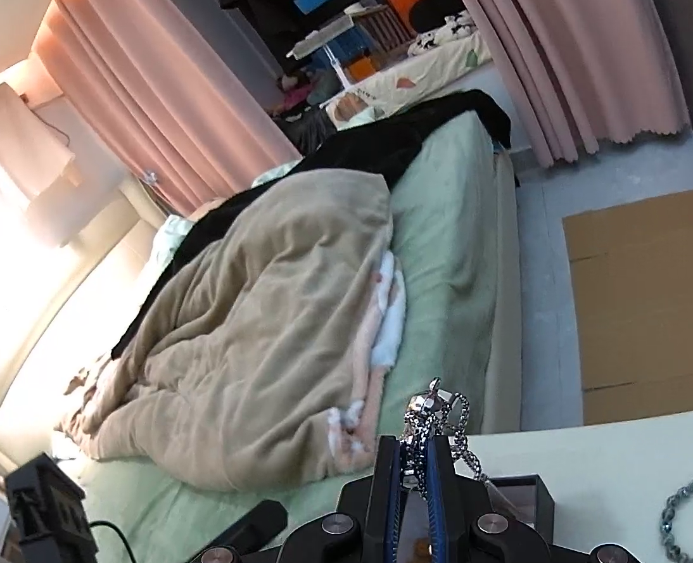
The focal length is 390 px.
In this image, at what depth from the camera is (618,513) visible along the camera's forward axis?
0.178 m

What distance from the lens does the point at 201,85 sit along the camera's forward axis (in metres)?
1.622

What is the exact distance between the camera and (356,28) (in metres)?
1.880

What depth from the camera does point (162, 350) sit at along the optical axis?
31.73 inches

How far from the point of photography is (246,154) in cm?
185.6

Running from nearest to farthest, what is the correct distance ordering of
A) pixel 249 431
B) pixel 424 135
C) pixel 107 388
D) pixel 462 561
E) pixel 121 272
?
pixel 462 561, pixel 249 431, pixel 107 388, pixel 424 135, pixel 121 272

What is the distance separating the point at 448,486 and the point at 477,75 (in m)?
1.589

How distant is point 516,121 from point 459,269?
107.9 centimetres

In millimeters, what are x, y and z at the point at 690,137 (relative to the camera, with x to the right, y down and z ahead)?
(1304, -671, 1031)

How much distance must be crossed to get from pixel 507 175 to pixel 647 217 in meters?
0.486

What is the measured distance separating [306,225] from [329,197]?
6.7 centimetres

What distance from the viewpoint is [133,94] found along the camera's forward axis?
169.5 cm

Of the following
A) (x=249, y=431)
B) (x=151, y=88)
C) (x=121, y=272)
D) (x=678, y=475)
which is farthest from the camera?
(x=121, y=272)

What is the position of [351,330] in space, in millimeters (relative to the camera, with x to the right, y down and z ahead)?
(6, 63, 502)

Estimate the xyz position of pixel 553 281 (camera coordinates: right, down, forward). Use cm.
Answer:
(56.7, -1.5, 97.7)

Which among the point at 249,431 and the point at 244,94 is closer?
the point at 249,431

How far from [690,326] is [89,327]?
7.933ft

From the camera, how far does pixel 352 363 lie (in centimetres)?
44.5

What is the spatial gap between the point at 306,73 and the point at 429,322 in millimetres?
2413

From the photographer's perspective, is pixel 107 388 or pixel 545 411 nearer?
pixel 545 411

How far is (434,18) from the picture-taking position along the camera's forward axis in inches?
54.03

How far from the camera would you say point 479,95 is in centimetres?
108.4

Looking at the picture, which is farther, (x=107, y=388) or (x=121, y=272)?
(x=121, y=272)
